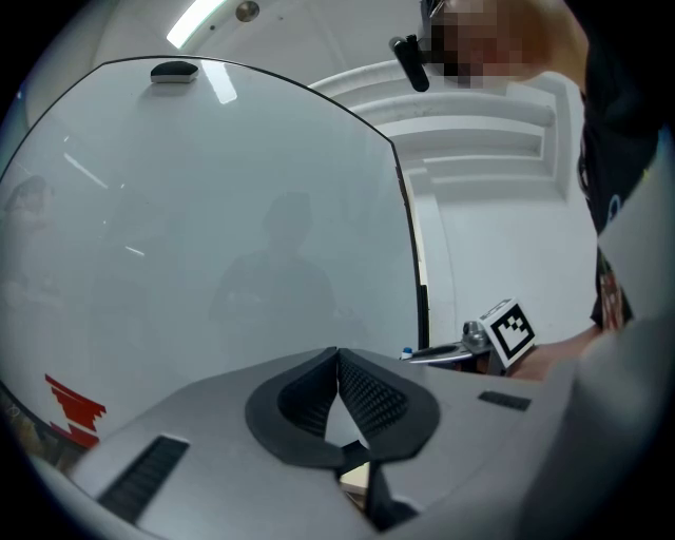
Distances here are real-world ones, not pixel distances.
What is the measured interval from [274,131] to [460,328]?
0.883 metres

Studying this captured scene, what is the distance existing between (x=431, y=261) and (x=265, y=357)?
27.34 inches

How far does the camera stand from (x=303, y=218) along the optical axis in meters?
0.240

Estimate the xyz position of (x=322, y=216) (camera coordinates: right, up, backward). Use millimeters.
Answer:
(-25, 90, -261)

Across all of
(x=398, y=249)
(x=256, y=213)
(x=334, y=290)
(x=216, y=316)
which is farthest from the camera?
(x=398, y=249)

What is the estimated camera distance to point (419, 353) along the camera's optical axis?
0.711ft

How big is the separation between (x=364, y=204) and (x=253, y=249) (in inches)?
9.73

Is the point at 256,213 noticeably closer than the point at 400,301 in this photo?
Yes

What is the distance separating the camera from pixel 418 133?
699 mm

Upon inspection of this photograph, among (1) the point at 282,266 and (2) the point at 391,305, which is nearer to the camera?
(1) the point at 282,266

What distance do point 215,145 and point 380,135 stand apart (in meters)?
0.559

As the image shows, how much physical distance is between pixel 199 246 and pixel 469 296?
2.811 feet

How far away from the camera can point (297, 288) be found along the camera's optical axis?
0.704 ft

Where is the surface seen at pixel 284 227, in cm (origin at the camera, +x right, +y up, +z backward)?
(-7.6, 6.1, -22.0)

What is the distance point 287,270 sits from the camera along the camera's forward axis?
0.211 m

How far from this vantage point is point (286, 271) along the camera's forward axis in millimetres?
210

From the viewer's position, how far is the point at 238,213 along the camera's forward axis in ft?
0.614

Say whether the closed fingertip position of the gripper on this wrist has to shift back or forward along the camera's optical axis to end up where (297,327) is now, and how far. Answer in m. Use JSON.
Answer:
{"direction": "forward", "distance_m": 0.093}

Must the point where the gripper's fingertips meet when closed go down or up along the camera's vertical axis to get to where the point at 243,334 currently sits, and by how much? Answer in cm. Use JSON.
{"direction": "down", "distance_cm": 2.4}

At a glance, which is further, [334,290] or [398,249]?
[398,249]

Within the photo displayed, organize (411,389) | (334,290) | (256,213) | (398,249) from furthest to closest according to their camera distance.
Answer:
(398,249), (334,290), (256,213), (411,389)

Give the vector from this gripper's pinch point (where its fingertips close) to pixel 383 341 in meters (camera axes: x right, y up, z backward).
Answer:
(0.081, -0.084, -0.173)

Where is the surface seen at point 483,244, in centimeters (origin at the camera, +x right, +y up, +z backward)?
(68.2, 11.9, -58.3)

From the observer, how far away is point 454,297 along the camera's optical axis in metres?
0.570

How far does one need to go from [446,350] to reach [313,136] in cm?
48.4

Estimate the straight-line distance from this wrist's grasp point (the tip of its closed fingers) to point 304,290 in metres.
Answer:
0.124

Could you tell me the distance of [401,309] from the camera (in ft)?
1.082
